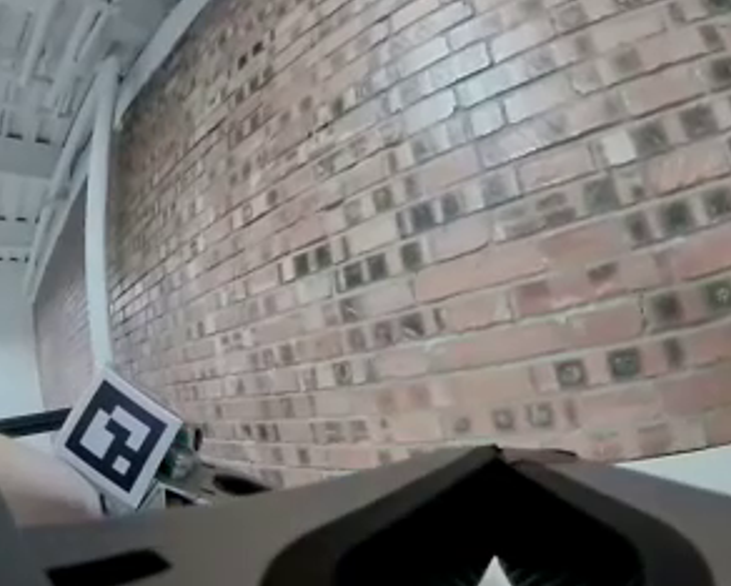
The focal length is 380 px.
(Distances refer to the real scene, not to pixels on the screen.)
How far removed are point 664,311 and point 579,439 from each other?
232 mm

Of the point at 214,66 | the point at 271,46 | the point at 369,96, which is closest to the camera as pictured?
the point at 369,96

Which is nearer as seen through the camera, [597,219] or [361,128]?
[597,219]

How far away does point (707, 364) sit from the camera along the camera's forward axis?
1.179 feet

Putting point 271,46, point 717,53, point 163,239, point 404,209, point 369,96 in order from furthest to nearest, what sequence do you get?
point 163,239 → point 271,46 → point 369,96 → point 404,209 → point 717,53

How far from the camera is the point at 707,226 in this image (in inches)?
13.76

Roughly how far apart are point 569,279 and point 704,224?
0.681ft

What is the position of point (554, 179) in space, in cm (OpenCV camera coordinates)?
(27.1, -17.0, 49.1)

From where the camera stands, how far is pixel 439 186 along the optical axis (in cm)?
62.6

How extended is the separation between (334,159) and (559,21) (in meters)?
0.52

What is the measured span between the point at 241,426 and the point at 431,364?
68.2 centimetres

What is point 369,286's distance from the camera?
73.8cm

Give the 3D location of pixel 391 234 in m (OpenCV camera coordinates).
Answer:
(0.046, -0.107, 0.697)

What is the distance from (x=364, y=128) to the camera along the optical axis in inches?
29.11

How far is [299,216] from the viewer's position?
873mm

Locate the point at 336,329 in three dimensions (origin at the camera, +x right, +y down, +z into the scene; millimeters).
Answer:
(-60, 74, 803)

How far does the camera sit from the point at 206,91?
1.22m

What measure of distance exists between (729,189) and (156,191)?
1.75 meters

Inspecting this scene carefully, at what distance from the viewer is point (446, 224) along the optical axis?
619mm

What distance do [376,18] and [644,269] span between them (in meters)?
0.74

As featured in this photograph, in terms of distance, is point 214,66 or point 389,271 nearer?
point 389,271

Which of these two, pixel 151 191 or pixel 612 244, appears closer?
pixel 612 244

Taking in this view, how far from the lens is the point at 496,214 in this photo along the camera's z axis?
1.825 ft
